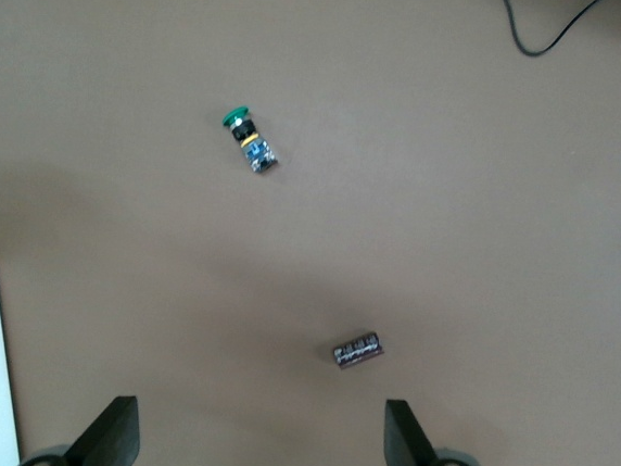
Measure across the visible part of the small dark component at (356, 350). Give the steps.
True size ≈ 6.4 cm
Opposite edges: (334, 360), (379, 341)
Apparent size = sqrt((379 - 334)^2 + (360 - 341)^2) = 49 px
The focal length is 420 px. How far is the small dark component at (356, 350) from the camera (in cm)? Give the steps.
Depth = focal length * true size / apparent size = 420 * 6.4 / 49 = 54.9 cm
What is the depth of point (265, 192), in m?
0.554
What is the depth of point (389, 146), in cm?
53.4
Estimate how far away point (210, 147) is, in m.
0.552
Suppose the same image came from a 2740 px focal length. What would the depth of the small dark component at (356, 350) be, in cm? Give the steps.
Depth = focal length * true size / apparent size = 2740 * 6.4 / 49 = 357.9 cm
